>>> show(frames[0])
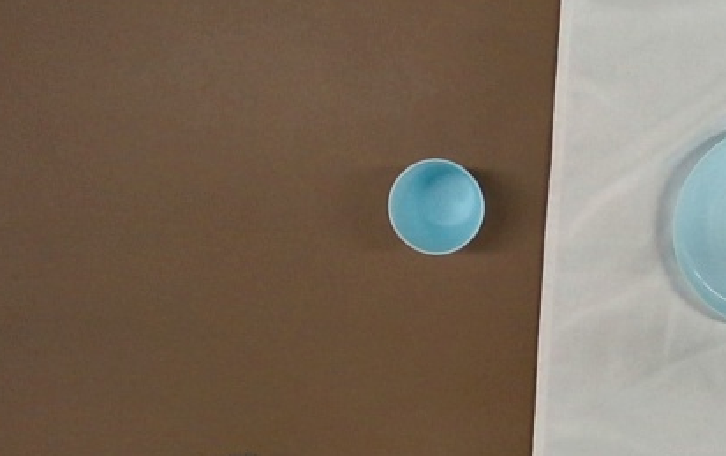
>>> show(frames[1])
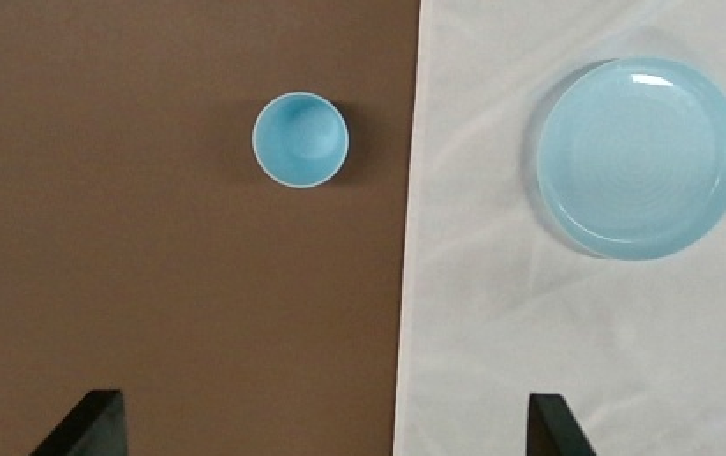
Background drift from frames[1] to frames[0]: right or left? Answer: Right.
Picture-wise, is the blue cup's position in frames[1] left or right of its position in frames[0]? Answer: Left.
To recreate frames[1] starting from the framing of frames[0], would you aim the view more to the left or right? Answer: Right.
